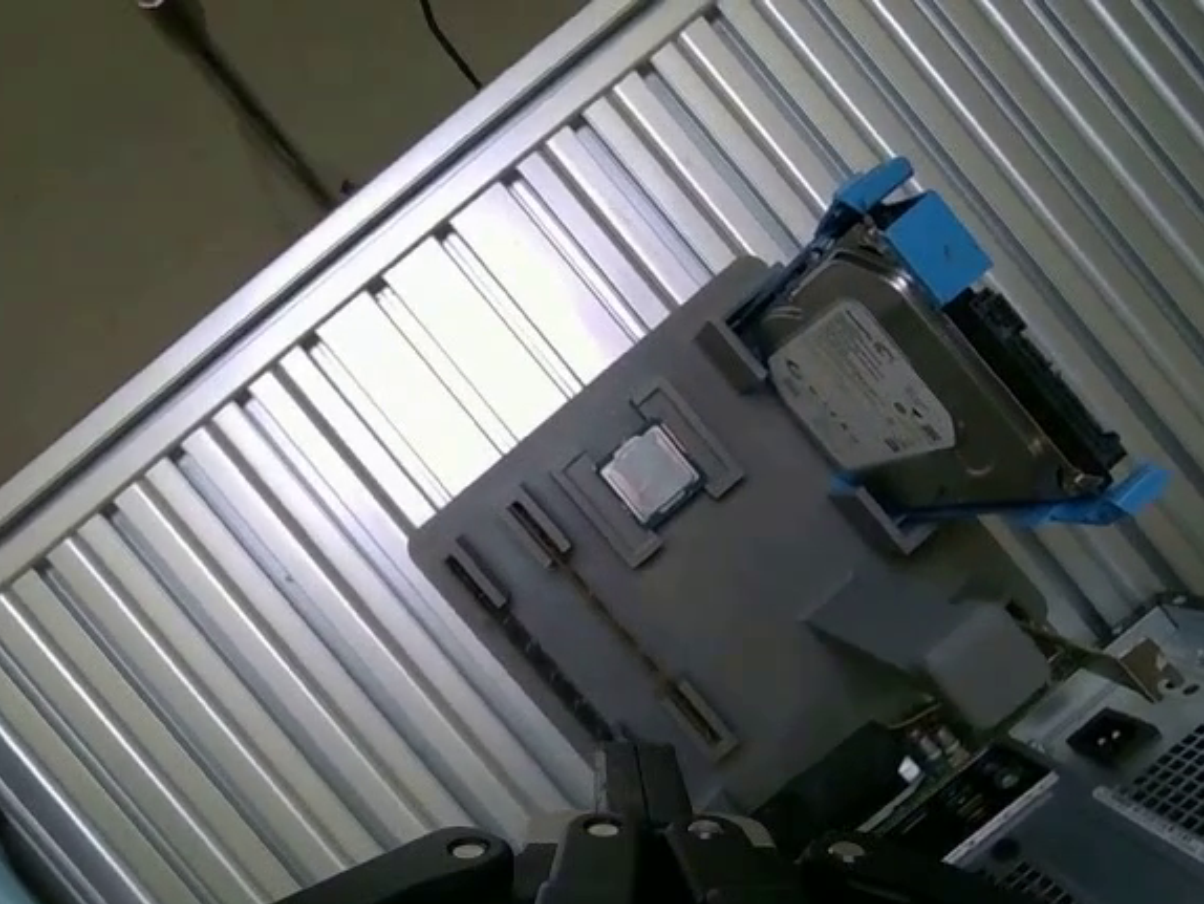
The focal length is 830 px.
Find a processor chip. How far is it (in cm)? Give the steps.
Position in the image: (651, 477)
Endpoints: (625, 442), (677, 505)
Apparent size = √((677 − 625)² + (505 − 442)²) = 82 px
Actual size ≈ 3.5 cm
Distance = focal length × actual size ÷ apparent size = 830 × 3.5 ÷ 82 = 35.4 cm
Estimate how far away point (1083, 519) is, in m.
0.23
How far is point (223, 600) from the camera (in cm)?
37.4
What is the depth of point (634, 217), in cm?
37.4
